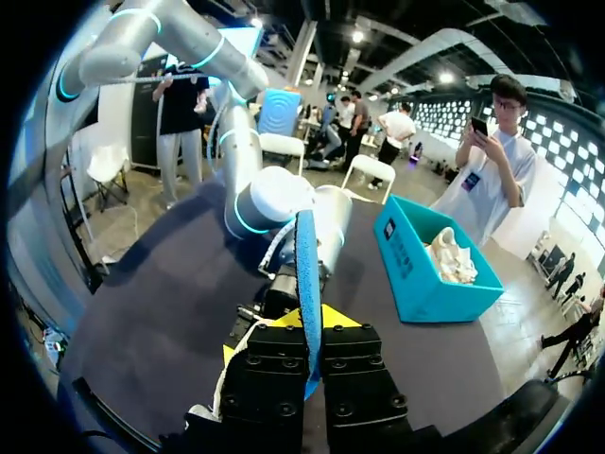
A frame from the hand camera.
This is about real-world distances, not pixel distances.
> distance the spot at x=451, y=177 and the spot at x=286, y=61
6.37 m
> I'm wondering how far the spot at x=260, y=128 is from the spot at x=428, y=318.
3.30 m
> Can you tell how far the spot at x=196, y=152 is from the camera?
1.50 m
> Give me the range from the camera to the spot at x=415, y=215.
0.63 m
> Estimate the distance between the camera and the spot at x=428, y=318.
0.37 m
